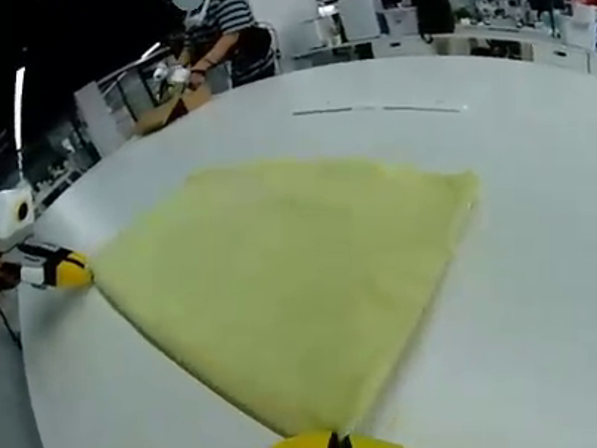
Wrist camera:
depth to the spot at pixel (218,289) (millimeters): 212
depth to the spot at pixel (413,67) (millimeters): 682
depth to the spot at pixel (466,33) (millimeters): 1744
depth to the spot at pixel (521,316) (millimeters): 120
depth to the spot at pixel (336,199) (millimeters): 255
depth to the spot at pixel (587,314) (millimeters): 103
